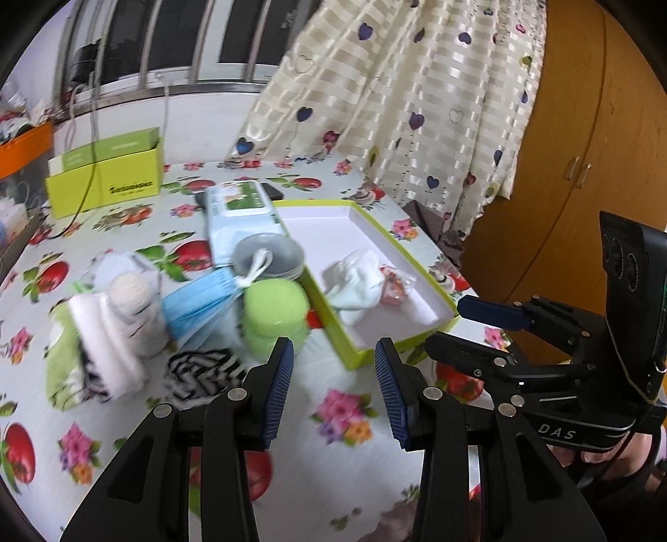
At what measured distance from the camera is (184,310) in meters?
0.19

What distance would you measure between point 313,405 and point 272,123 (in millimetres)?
612

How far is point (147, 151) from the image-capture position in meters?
0.34

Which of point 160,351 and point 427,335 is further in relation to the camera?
point 427,335

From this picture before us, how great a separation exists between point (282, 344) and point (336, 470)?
0.13 meters

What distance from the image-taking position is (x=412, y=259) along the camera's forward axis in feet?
1.12

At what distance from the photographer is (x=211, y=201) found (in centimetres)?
29.4

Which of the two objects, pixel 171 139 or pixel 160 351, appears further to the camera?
pixel 171 139

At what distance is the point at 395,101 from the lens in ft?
1.90

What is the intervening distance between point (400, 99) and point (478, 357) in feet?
2.32

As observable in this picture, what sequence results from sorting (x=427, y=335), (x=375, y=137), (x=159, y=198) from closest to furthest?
(x=427, y=335) < (x=159, y=198) < (x=375, y=137)

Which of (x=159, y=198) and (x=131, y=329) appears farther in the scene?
(x=159, y=198)

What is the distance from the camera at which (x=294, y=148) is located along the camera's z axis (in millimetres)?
620

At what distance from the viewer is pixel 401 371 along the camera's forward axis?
3.58 inches

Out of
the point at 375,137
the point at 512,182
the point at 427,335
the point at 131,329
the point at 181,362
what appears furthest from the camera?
the point at 512,182

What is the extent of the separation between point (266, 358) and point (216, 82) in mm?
642

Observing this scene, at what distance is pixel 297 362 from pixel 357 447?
9.5 cm

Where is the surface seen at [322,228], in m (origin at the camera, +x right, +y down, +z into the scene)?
(-0.014, -0.083, 0.411)

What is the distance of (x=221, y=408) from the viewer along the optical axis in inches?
2.69

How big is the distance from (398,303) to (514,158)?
2.980ft

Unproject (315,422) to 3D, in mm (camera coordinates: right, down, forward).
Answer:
(-13, 115, 184)

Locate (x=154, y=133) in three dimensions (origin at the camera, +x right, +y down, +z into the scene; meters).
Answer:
(-0.352, -0.291, 0.356)

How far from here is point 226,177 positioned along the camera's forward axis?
0.51 meters
